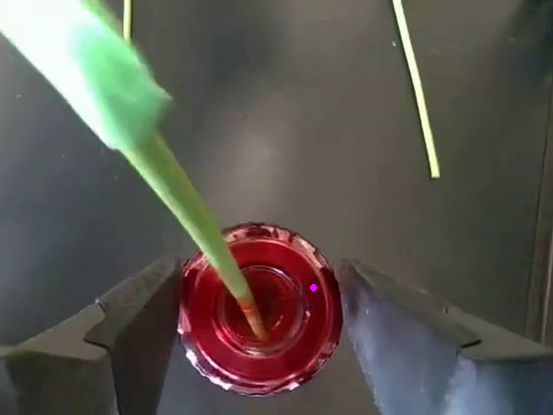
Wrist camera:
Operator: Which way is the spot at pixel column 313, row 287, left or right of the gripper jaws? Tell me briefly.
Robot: Right for the spot at pixel column 313, row 287.
